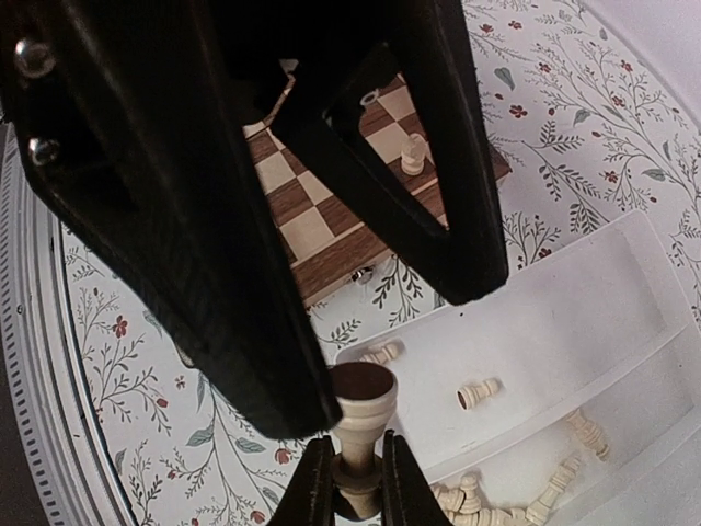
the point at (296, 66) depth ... 3.8 inches
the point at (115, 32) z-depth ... 1.1 inches
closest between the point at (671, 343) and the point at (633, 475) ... the point at (633, 475)
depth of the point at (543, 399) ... 9.2 inches
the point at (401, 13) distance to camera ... 2.5 inches
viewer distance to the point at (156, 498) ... 9.3 inches
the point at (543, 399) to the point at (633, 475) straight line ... 3.9 inches
